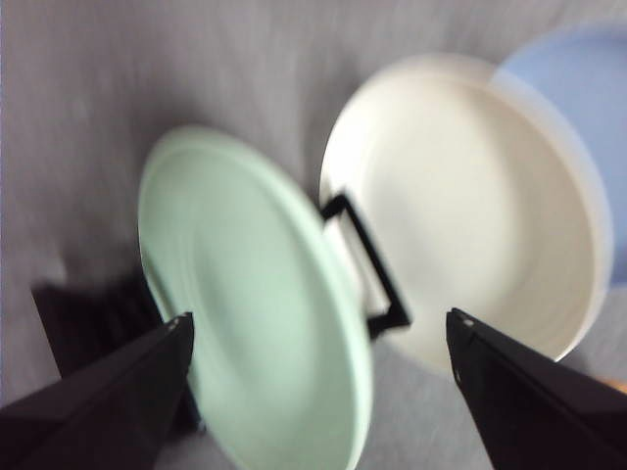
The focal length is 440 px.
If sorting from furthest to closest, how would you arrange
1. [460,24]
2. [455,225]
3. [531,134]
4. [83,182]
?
1. [460,24]
2. [83,182]
3. [455,225]
4. [531,134]

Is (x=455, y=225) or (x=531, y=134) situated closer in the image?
(x=531, y=134)

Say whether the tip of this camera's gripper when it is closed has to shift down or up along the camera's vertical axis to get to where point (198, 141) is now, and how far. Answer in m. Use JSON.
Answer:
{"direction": "up", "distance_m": 0.073}

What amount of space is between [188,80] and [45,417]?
0.351 metres

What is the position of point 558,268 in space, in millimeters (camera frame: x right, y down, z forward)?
(122, 17, 229)

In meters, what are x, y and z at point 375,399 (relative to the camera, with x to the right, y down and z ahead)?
(0.043, 0.129, 0.349)

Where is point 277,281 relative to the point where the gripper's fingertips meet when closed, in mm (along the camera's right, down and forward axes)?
(-22, -3, 93)

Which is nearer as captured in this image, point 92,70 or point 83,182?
point 83,182

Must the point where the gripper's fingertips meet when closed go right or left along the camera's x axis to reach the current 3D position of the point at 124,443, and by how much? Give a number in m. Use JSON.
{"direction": "left", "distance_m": 0.042}

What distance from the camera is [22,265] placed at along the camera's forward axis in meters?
0.313

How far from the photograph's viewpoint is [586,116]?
0.340 m

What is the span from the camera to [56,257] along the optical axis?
320 mm

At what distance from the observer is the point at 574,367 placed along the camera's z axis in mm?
402

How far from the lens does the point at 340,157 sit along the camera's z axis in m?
0.322

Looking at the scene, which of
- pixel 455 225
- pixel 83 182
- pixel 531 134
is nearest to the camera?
pixel 531 134

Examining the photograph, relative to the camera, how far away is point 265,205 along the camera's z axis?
0.207m

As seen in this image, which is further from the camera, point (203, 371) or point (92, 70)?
point (92, 70)

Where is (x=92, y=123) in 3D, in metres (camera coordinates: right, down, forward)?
(-0.179, -0.088, 0.351)

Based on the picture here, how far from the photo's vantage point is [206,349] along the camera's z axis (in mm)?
296

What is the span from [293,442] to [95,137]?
27.0 centimetres

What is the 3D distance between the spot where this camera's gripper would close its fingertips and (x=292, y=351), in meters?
0.105

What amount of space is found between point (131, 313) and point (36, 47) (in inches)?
9.13

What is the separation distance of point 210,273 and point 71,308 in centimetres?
9.5

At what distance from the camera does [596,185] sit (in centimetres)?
34.5

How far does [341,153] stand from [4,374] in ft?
0.895

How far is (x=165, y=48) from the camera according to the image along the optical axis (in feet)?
1.253

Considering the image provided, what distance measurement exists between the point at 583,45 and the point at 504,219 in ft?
0.546
